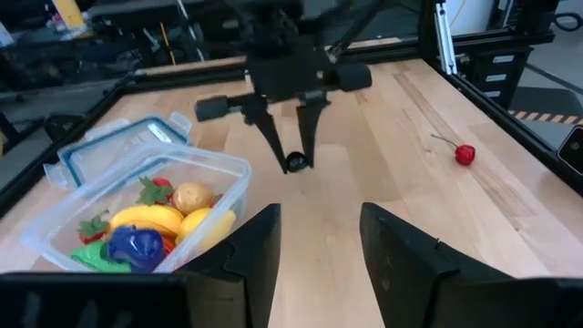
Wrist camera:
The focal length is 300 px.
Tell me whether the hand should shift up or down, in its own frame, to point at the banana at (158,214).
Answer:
down
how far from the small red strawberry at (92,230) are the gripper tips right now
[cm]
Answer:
29.0 centimeters
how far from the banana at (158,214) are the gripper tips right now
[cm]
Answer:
25.7 centimeters
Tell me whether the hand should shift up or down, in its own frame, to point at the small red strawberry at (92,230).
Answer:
down
